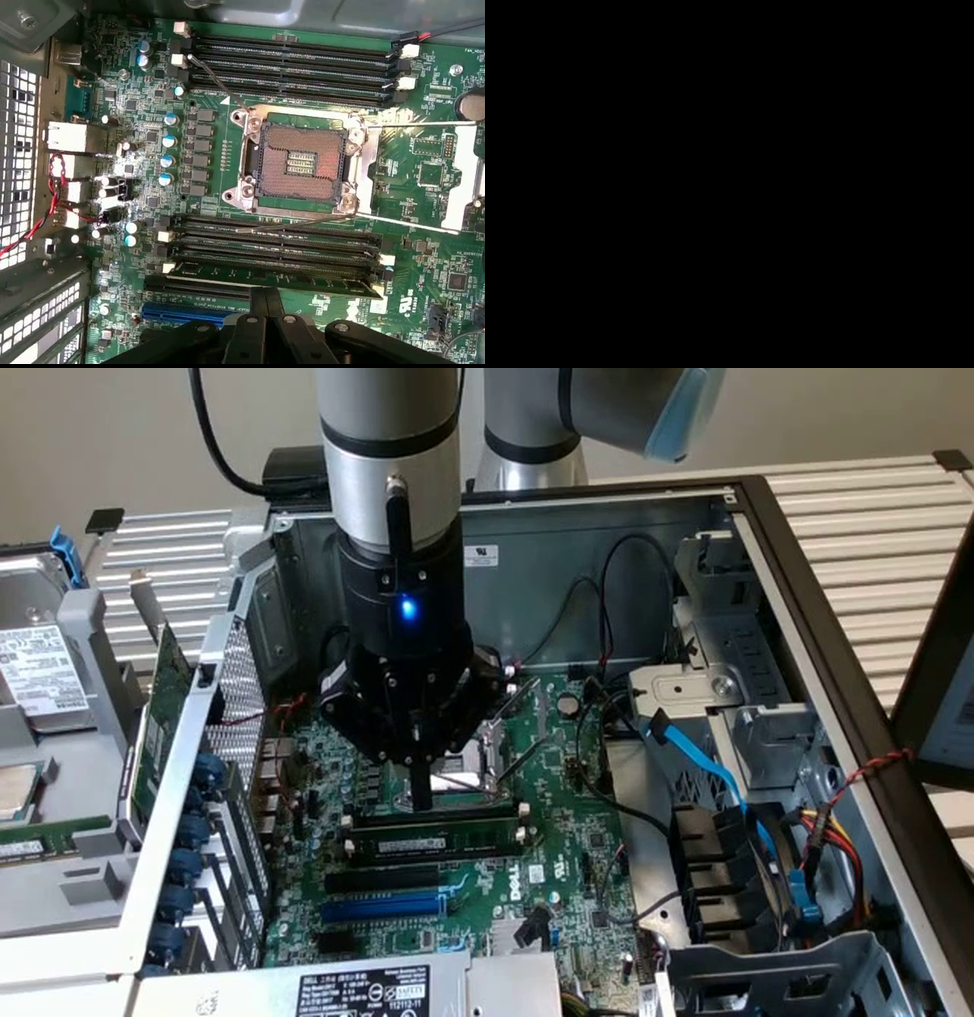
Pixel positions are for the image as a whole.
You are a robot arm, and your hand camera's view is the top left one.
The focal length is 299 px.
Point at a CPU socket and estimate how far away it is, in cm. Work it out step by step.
Location: (298, 162)
Edge pixels: (258, 158), (342, 167)
Size in pixels = √((342 − 258)² + (167 − 158)²) = 84 px
True size ≈ 5.8 cm
Depth = focal length × true size ÷ size in pixels = 299 × 5.8 ÷ 84 = 20.6 cm
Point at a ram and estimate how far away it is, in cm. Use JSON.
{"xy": [318, 281], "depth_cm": 19.9}
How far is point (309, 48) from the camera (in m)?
0.203
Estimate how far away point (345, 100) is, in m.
0.203
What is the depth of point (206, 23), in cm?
20.5
